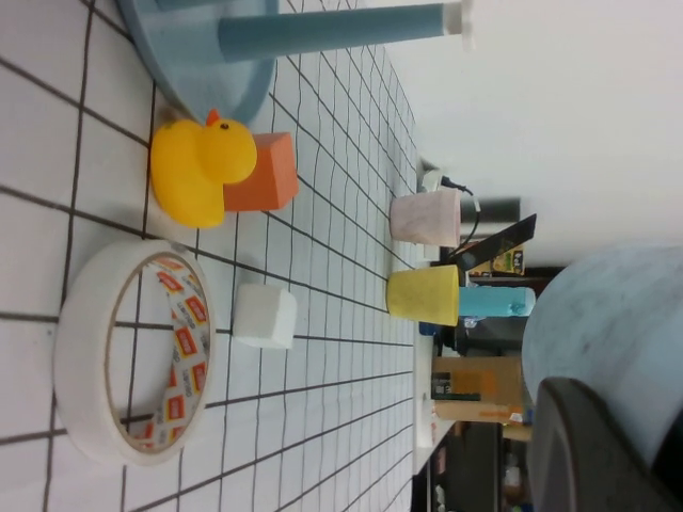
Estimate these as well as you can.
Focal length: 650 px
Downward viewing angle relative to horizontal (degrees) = 15
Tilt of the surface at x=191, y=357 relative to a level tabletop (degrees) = 87
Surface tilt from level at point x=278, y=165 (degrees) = 2
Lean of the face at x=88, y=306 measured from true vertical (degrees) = 15
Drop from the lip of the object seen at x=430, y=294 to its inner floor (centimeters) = 7.5
